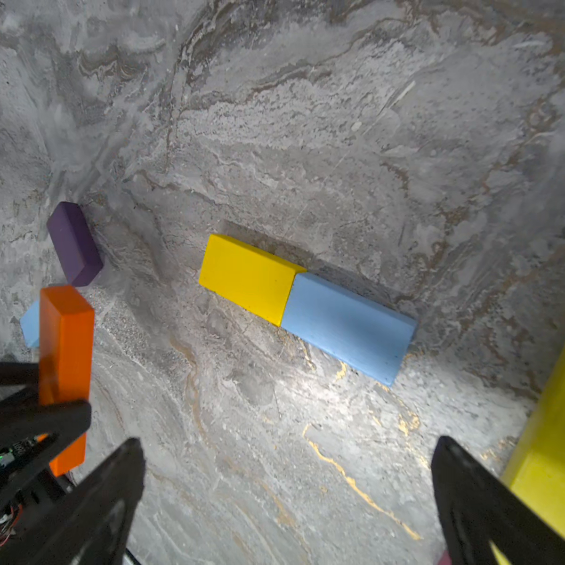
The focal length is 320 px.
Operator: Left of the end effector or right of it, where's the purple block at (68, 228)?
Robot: left
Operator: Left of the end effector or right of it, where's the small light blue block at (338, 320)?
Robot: right
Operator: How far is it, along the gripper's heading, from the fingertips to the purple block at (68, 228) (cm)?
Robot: 18.1
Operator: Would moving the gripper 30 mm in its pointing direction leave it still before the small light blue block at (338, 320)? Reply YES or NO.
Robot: YES
